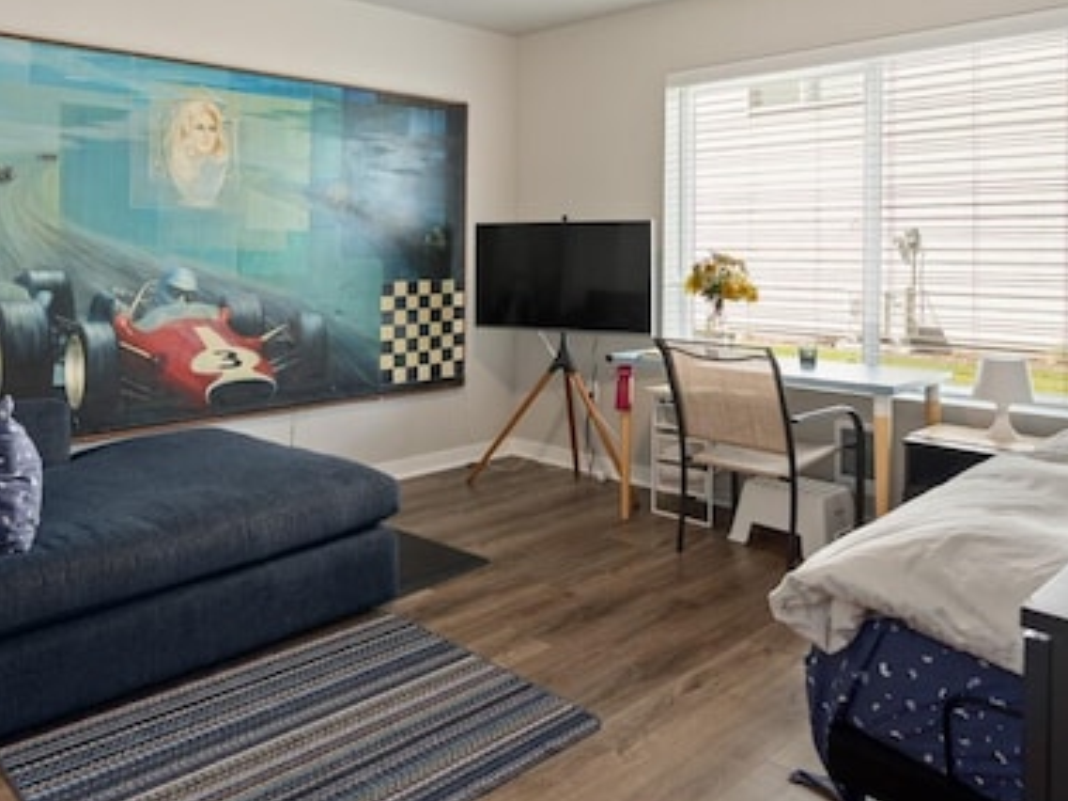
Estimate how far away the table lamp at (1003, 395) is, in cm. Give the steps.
Endpoints: (1002, 353), (1002, 444)
True size ~ 33.0 cm
Size in the image = 444 - 353 = 91 px
Focal length ~ 910 px
Depth = focal length * true size / size in the image = 910 * 33.0 / 91 = 330.0 cm
